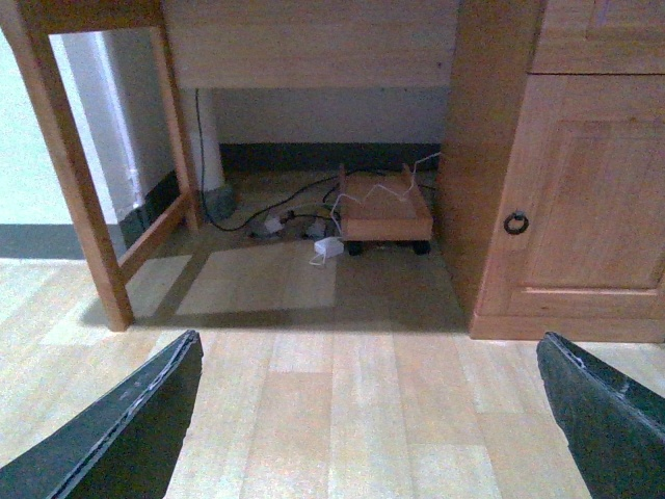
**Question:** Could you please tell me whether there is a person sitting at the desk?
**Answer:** No, nobody is sitting at the desk.

**Question:** Tell me the distance from the camera to the spot at (494, 311).
**Answer:** 0.828 metres.

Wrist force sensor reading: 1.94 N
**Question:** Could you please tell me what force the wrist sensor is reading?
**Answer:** The wrist force sensor is reading 1.94 N.

**Question:** Which would the camera see as farther away: the spot at (567, 344) or the spot at (595, 32)?
**Answer:** The spot at (595, 32).

**Question:** please estimate depth for the white adapter at pixel (327, 247)
**Answer:** 1.160 metres.

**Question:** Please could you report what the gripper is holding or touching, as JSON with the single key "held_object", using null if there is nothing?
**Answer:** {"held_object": null}

**Question:** closest to cam between the spot at (295, 479) and the spot at (68, 335)?
**Answer:** The spot at (295, 479).

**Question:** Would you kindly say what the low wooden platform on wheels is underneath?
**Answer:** The wooden desk.

